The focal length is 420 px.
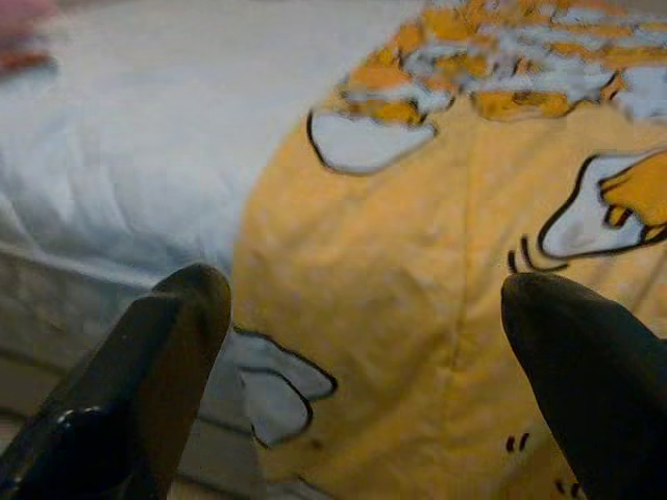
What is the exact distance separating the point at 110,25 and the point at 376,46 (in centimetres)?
55.6

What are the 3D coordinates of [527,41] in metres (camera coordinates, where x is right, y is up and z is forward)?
(0.359, 0.378, 0.777)

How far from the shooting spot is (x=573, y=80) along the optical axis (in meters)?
0.563

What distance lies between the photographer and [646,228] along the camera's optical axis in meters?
0.309

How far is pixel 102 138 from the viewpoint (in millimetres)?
462

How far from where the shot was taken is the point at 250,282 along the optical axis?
0.336 meters

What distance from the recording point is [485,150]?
0.382 metres

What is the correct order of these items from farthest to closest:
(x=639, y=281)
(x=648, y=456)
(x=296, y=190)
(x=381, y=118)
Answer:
(x=381, y=118) → (x=296, y=190) → (x=639, y=281) → (x=648, y=456)

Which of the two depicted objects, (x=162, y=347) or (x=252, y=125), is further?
(x=252, y=125)

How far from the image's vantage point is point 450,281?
0.936ft

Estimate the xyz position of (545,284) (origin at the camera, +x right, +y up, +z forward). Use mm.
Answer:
(45, -8, 89)

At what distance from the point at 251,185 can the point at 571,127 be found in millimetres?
316

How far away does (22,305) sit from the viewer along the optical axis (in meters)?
0.448

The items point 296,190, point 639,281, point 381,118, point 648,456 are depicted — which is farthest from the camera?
point 381,118

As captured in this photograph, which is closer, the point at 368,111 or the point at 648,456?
the point at 648,456

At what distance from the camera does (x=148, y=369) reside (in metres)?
0.062

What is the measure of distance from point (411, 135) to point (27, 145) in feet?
1.331

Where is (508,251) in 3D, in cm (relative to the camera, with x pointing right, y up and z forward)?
(11.7, -0.3, 28.3)

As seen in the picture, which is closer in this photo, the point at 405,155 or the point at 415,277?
the point at 415,277

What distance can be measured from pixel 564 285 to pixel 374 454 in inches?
12.21

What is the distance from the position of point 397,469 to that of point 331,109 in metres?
0.378

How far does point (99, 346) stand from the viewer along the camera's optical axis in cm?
6.5

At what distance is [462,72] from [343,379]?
0.481 m
